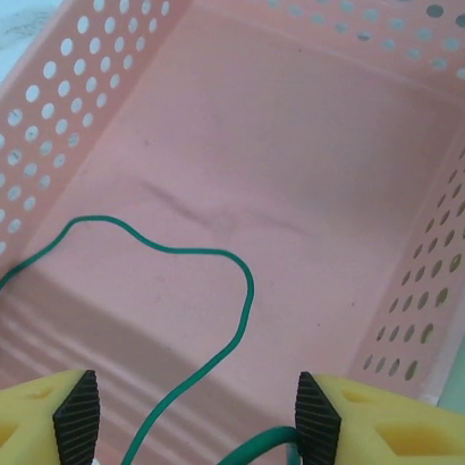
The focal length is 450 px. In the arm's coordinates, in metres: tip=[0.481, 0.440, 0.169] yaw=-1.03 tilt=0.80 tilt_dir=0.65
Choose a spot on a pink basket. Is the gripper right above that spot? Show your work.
Pink basket: at (15, 150)
Going straight down, the gripper lands at: (227, 385)
Offset right in the picture ≈ -0.102 m
Offset up in the picture ≈ 0.110 m
Picture right, in the arm's axes = (cos(yaw), sin(yaw)) = (cos(-1.03), sin(-1.03)) = (0.515, -0.857)
Picture up, in the arm's axes = (-sin(yaw), cos(yaw)) = (0.857, 0.515)
Move = offset right × picture right + offset up × picture up = -0.102 × (0.515, -0.857) + 0.110 × (0.857, 0.515) = (0.042, 0.144) m
Goal = tip + move = (0.481, 0.440) + (0.042, 0.144) = (0.523, 0.584) m
Distance to move = √(0.042² + 0.144²) = 0.150 m
Lined up (within 0.02 m)? 0.150 ≥ 0.02, so no
